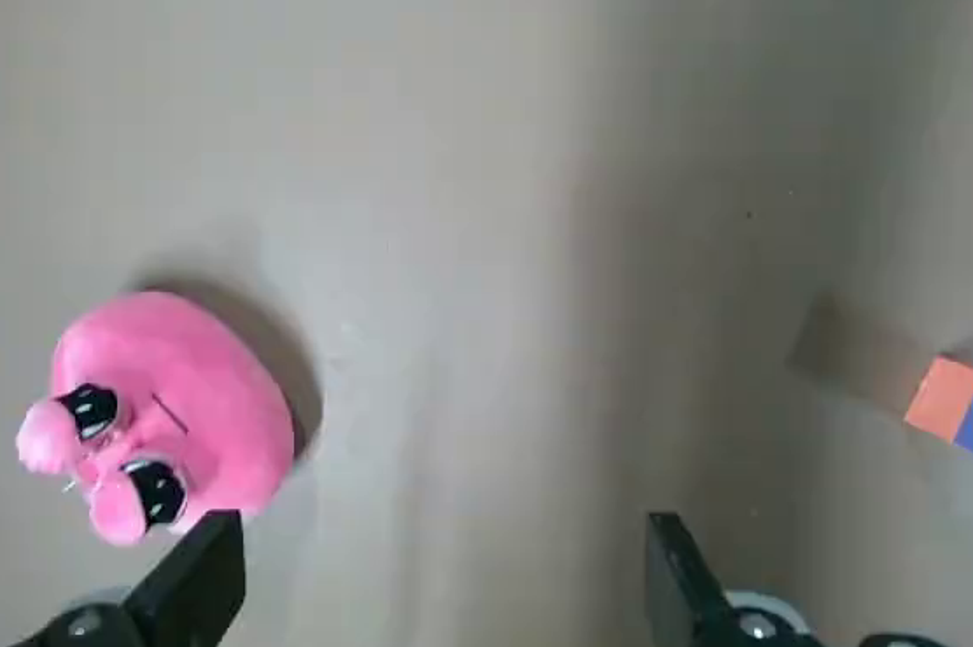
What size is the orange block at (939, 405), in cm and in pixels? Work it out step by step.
True span ≈ 6.1 cm
Endpoints: (927, 431), (961, 364)
Span in pixels = √((961 − 927)² + (431 − 364)²) = 75 px
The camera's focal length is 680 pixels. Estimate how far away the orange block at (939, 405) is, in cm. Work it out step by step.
Distance = focal length × true span ÷ span in pixels = 680 × 6.1 ÷ 75 = 55.3 cm
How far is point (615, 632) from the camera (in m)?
0.617
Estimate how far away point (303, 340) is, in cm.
57.8
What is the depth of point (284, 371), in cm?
58.2
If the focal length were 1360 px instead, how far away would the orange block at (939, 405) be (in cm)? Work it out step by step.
Distance = focal length × true span ÷ span in pixels = 1360 × 6.1 ÷ 75 = 110.6 cm
